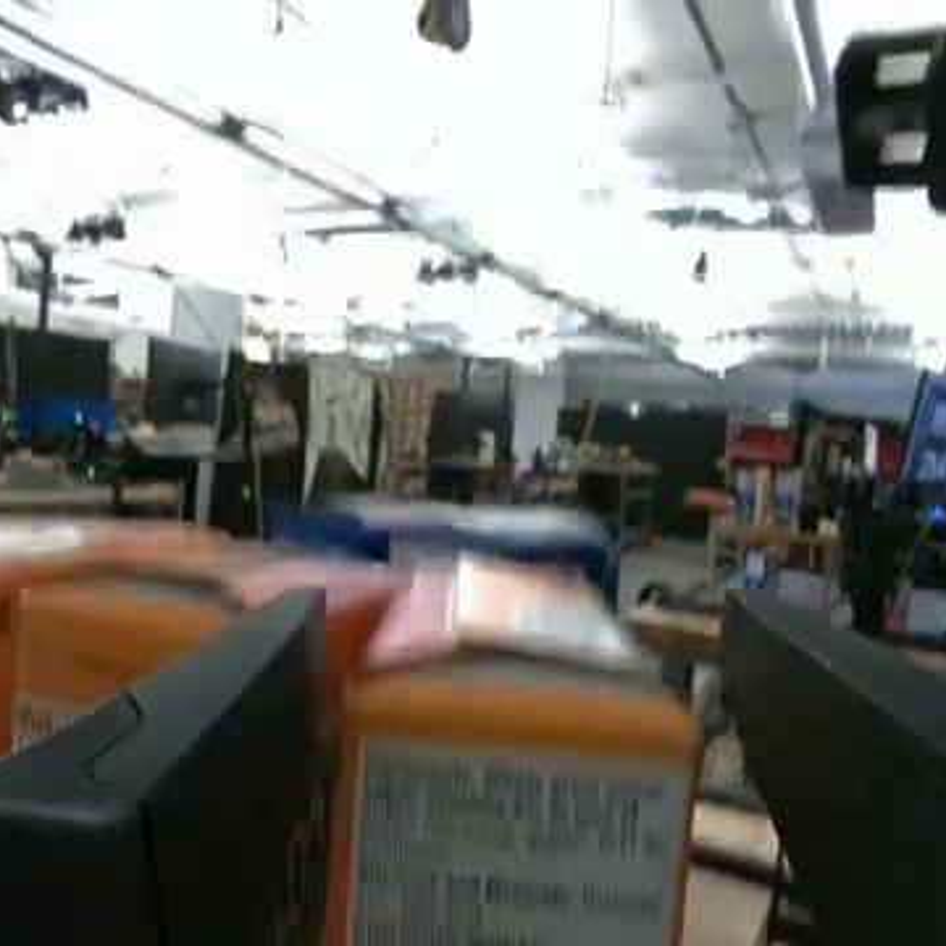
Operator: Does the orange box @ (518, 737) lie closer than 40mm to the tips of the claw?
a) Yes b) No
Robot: a) Yes
